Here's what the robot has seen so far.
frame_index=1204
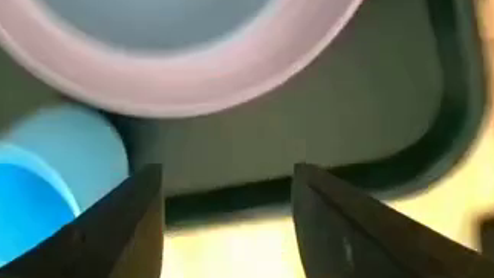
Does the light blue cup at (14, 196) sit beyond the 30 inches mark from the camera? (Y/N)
N

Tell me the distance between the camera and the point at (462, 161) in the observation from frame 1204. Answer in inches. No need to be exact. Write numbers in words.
twelve inches

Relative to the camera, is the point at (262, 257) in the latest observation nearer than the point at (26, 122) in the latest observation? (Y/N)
N

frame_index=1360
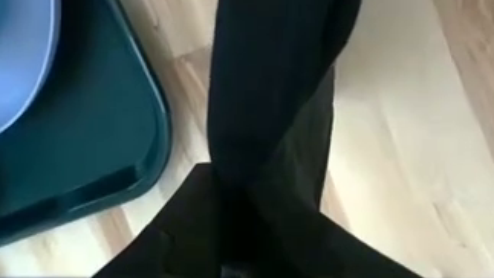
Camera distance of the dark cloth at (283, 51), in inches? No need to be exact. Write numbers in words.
four inches

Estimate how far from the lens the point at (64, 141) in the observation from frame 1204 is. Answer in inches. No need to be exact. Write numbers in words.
eleven inches

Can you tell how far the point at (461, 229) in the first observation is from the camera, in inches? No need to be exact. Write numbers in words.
thirteen inches

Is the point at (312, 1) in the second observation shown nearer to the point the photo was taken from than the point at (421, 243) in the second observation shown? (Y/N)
Y

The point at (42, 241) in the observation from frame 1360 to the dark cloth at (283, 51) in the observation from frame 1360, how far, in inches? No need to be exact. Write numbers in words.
seventeen inches

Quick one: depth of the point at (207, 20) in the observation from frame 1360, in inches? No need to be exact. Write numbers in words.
thirteen inches

